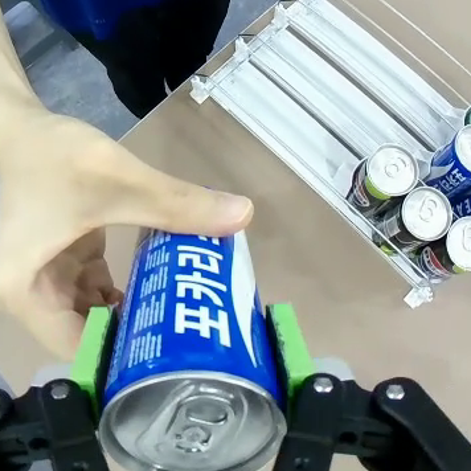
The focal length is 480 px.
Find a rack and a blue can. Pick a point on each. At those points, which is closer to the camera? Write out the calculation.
Rack: pixel (314, 85), depth ≈ 57.9 cm
Blue can: pixel (193, 394), depth ≈ 10.6 cm
Compare the depths: 10.6 < 57.9
Closer to the camera: blue can
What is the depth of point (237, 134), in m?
0.579
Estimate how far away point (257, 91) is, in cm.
58.5
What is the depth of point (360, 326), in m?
0.504
